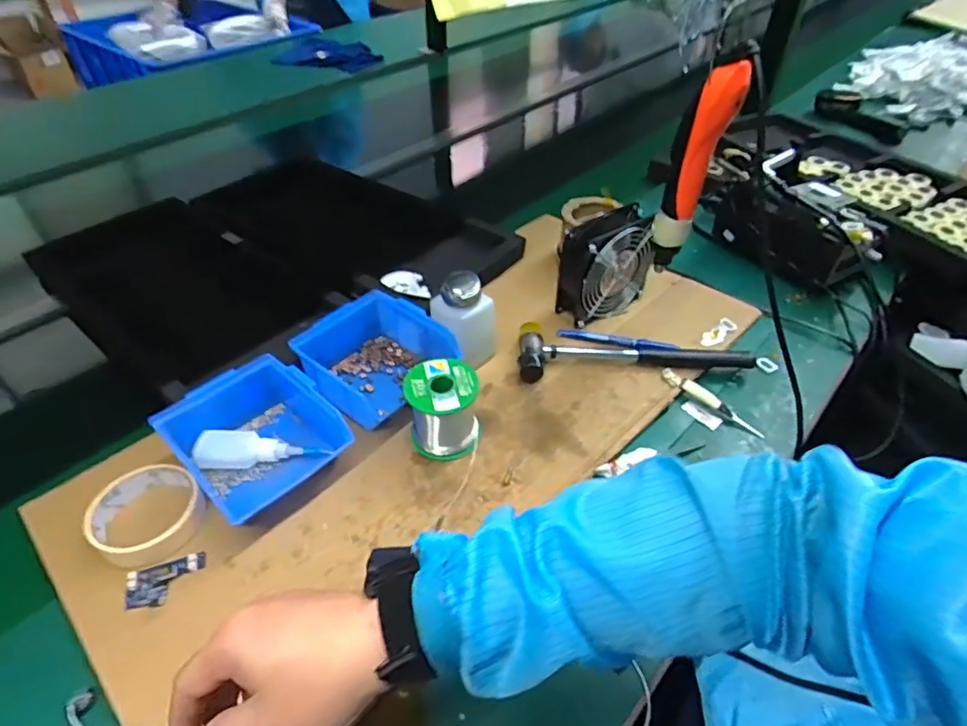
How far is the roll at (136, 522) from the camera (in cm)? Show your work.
Endpoints: (187, 471), (103, 556)
True size ≈ 10.4 cm
Size in the image = √((187 - 103)² + (556 - 471)²) = 120 px
Focal length ≈ 560 px
Distance from the camera = focal length · true size / size in the image = 560 · 10.4 / 120 = 48.5 cm
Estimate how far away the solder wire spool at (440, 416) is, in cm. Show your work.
Endpoints: (440, 358), (440, 460)
True size ≈ 9.8 cm
Size in the image = 460 - 358 = 102 px
Distance from the camera = focal length · true size / size in the image = 560 · 9.8 / 102 = 53.8 cm
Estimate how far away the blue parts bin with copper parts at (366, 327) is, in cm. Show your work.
Endpoints: (320, 392), (423, 309)
True size ≈ 14.1 cm
Size in the image = √((423 - 320)² + (392 - 309)²) = 132 px
Distance from the camera = focal length · true size / size in the image = 560 · 14.1 / 132 = 59.8 cm
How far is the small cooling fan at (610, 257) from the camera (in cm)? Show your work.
Endpoints: (608, 210), (608, 317)
True size ≈ 12.7 cm
Size in the image = 317 - 210 = 107 px
Distance from the camera = focal length · true size / size in the image = 560 · 12.7 / 107 = 66.5 cm
